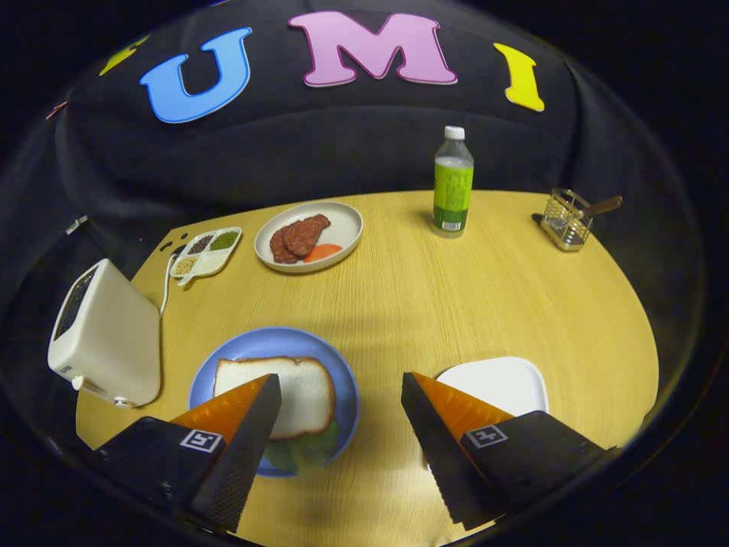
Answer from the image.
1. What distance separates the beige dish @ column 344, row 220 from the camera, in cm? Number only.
48.1
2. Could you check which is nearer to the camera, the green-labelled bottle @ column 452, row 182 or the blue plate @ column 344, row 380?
blue plate
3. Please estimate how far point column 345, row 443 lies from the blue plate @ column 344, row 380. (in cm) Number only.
7.7
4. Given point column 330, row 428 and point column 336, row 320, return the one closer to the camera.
point column 330, row 428
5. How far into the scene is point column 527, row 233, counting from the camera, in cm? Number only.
41.4
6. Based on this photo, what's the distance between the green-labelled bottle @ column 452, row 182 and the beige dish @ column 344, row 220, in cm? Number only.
22.9
